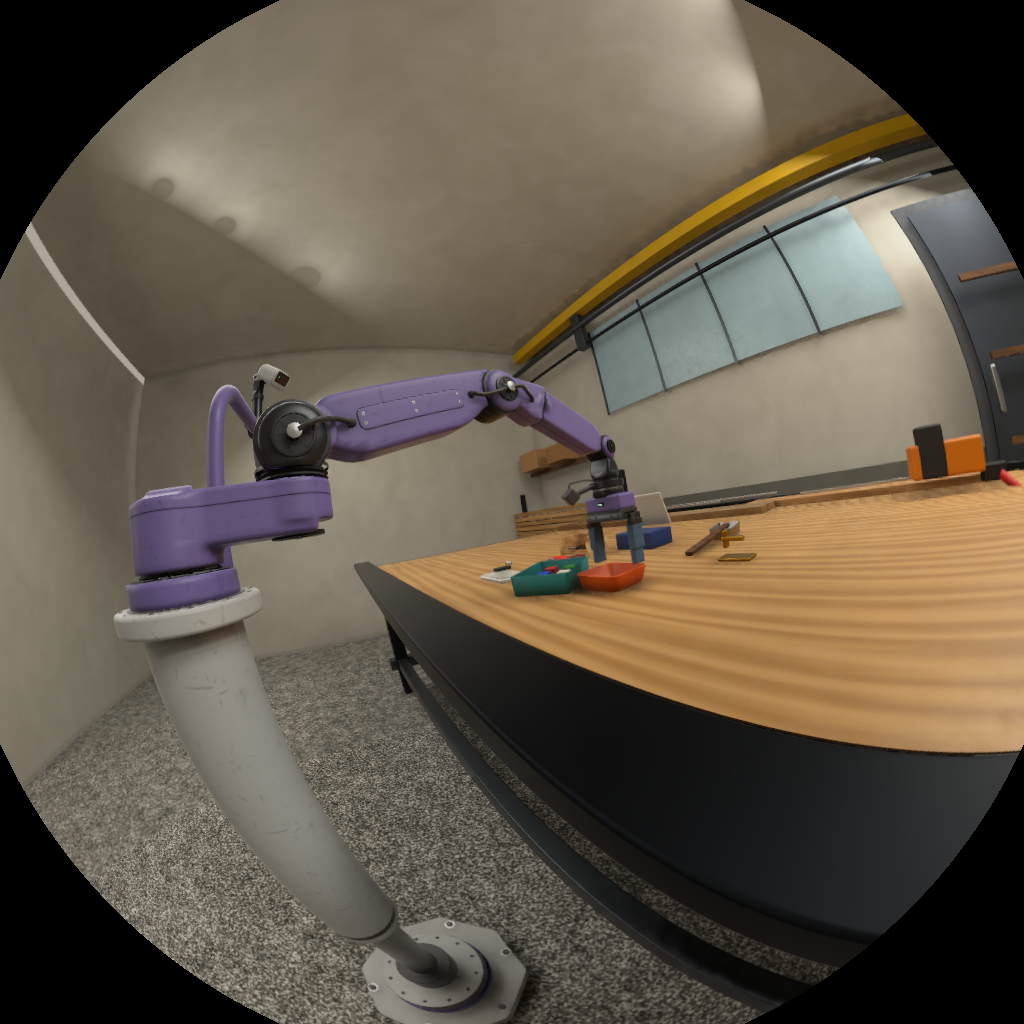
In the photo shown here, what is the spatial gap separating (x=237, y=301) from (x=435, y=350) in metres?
2.418

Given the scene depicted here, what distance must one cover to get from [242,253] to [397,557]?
3.173m

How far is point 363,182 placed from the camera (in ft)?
4.034

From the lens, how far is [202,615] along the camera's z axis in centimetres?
17.1

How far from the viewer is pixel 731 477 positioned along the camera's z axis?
217.2 centimetres

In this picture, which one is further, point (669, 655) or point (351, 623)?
point (351, 623)

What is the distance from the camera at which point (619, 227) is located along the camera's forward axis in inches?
77.76

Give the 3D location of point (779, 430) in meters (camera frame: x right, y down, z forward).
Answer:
(1.834, -0.559, 1.771)

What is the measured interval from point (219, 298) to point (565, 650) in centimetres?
341.3

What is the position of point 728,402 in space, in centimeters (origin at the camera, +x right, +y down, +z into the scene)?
(161.5, -81.7, 208.1)

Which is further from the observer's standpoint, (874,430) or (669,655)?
(874,430)

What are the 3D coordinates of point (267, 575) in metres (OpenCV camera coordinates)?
(-2.400, 0.623, 2.686)

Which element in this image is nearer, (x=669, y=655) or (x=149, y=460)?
(x=669, y=655)

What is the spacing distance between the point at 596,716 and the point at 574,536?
1008 mm

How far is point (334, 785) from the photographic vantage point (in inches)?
38.01

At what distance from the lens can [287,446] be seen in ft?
0.839

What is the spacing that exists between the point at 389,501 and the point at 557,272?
2.837m

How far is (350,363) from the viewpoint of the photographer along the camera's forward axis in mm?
3251

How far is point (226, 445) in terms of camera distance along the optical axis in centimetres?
253.9

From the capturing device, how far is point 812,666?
0.619 ft

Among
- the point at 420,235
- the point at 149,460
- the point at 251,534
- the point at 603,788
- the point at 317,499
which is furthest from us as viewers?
the point at 149,460

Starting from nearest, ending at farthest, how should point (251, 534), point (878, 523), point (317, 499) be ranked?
point (251, 534) → point (317, 499) → point (878, 523)

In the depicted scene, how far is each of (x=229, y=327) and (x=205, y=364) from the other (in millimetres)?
780
